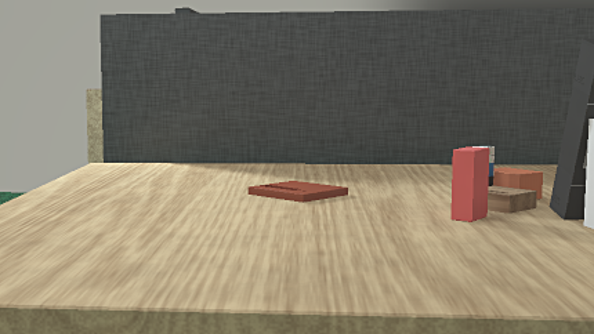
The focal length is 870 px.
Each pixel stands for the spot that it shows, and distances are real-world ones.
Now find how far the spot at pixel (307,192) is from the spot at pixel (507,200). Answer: About 24.7 cm
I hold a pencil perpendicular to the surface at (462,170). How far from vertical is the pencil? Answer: About 90 degrees
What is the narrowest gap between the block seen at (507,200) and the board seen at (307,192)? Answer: About 16.6 cm
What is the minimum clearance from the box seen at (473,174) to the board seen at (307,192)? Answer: About 19.4 cm
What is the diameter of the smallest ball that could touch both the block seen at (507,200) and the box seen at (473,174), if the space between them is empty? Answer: About 3.8 cm
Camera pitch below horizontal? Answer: About 7 degrees
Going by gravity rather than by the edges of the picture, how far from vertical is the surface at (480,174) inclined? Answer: About 0 degrees
